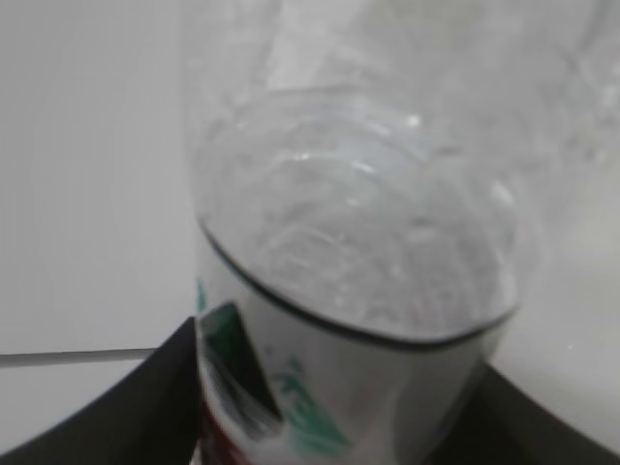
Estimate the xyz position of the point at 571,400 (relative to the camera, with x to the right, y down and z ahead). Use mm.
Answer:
(110, 77, 204)

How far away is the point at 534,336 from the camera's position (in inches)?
8.54

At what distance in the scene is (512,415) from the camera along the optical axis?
7.9 cm

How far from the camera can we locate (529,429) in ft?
0.25

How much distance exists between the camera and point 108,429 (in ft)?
0.24

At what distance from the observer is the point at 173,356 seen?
0.313 feet

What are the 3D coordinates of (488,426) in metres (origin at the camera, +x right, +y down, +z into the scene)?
(0.029, 0.035, 0.080)

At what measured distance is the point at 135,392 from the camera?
0.272 feet

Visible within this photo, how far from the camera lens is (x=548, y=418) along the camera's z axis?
0.08 metres

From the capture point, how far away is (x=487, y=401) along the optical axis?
83mm

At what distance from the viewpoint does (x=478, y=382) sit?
0.296 ft
